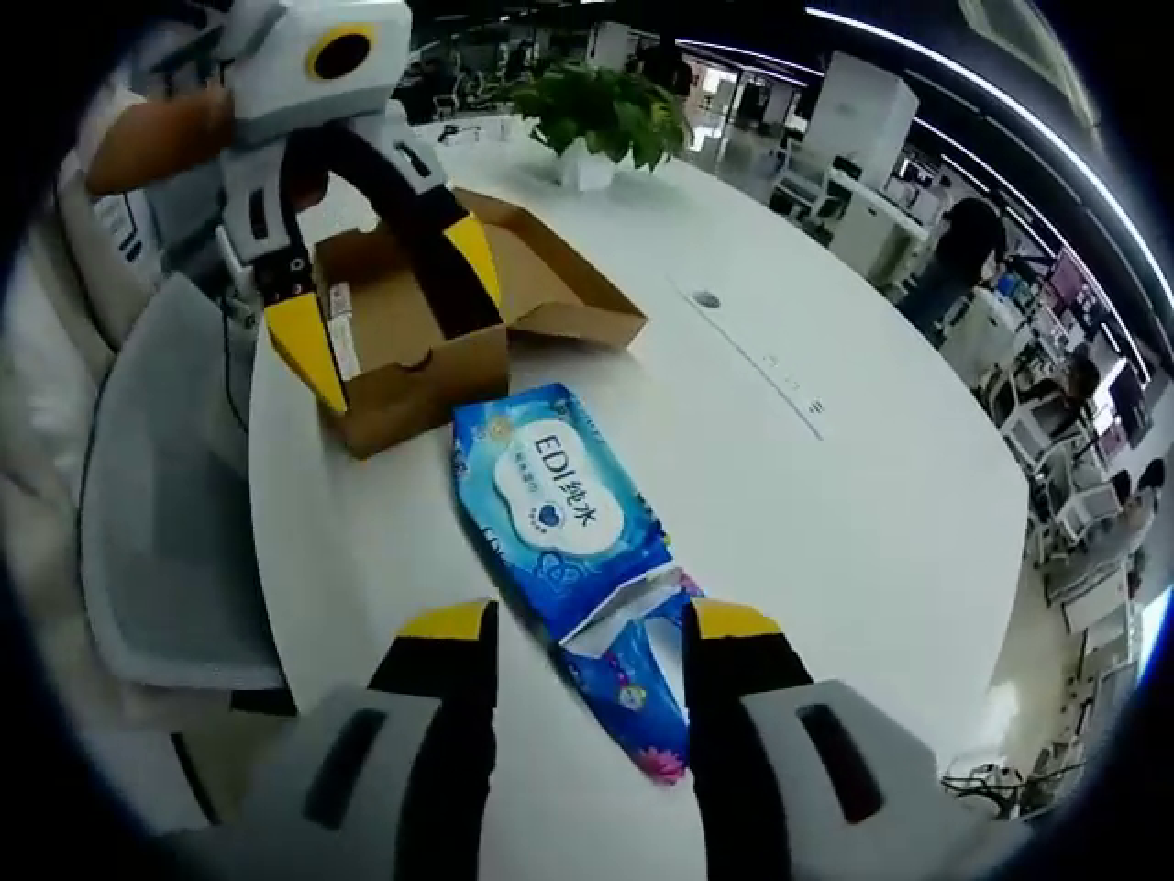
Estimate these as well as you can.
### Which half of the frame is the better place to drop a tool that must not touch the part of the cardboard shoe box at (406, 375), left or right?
Right

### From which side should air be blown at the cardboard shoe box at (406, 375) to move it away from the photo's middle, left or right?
Right

